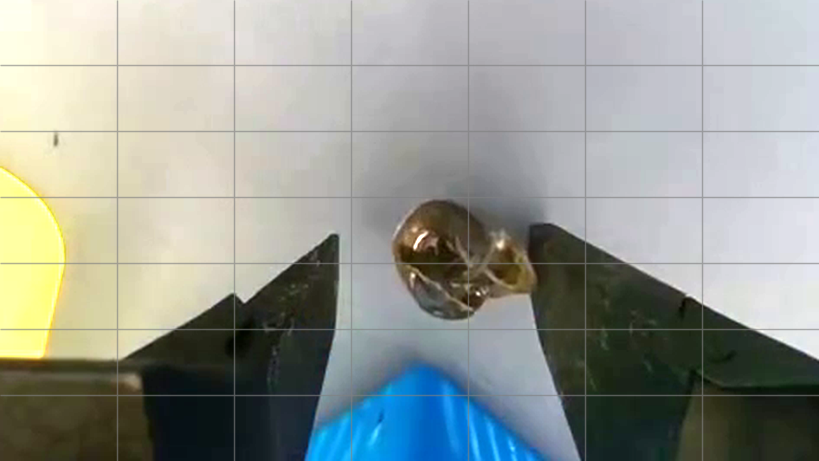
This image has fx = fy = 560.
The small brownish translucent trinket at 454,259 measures 2 cm across.
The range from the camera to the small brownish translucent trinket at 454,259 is 11 cm.
